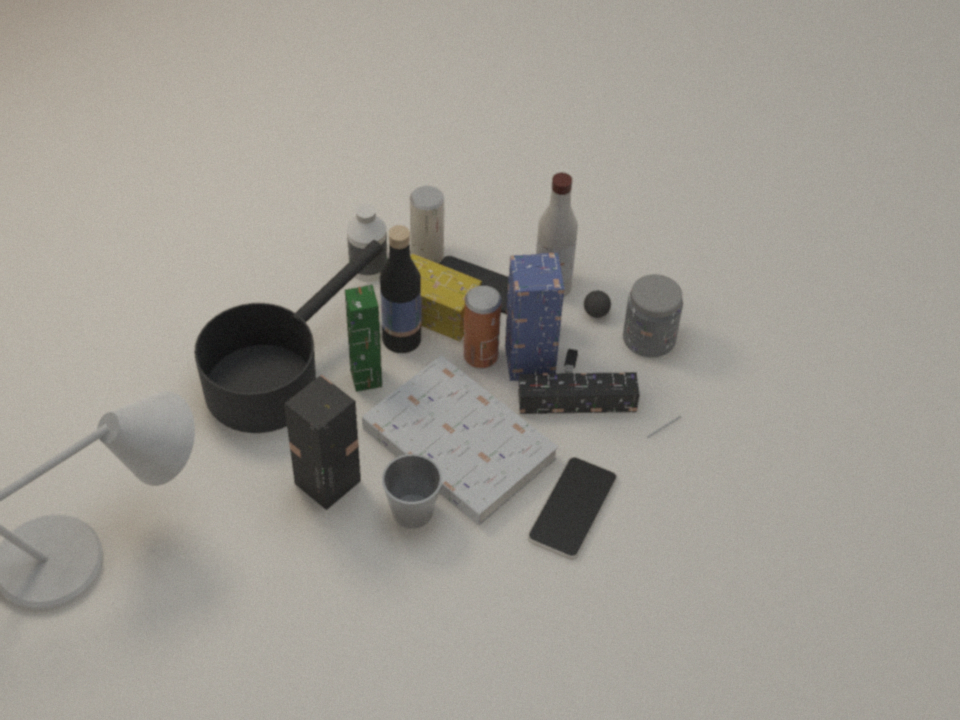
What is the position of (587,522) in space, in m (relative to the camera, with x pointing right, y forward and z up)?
(0.148, 2.042, -0.224)

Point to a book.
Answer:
(461,438)

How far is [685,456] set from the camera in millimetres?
2126

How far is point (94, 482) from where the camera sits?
6.804ft

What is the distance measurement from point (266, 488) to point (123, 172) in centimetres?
69.1

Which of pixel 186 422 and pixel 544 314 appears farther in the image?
pixel 544 314

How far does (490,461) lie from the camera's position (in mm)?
2076

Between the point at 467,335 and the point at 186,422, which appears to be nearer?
the point at 186,422

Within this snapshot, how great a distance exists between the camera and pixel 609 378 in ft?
7.082

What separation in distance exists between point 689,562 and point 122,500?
2.577ft

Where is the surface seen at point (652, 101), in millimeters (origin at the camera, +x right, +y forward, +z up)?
(303, 2605, 454)

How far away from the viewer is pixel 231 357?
2.215m

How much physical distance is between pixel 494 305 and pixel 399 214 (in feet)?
1.212

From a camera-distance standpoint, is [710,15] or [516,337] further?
[710,15]

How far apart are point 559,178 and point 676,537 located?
541mm

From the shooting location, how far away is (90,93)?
2584 millimetres

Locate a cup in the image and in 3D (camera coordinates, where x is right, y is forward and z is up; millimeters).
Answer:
(412,489), at (-94, 2062, -180)

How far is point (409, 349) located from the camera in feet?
7.313

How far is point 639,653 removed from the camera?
192.7 cm
